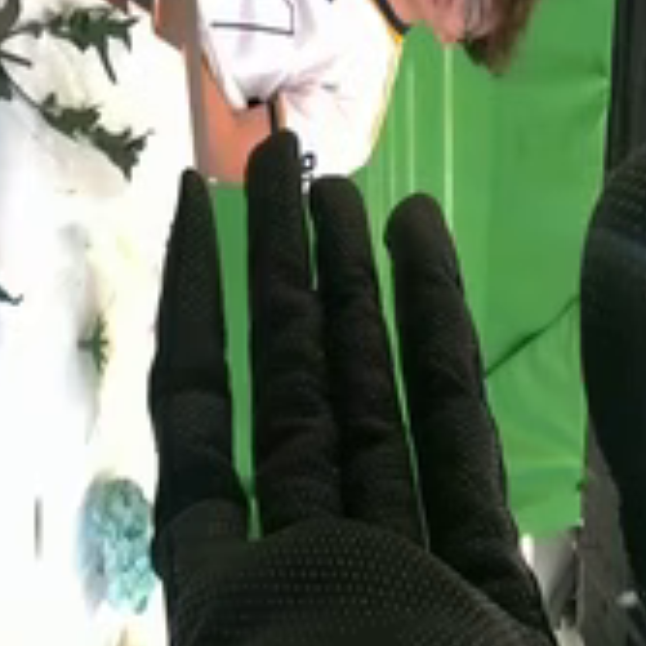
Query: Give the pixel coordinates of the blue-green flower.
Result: (117, 543)
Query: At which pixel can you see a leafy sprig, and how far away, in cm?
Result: (71, 121), 25.0 cm
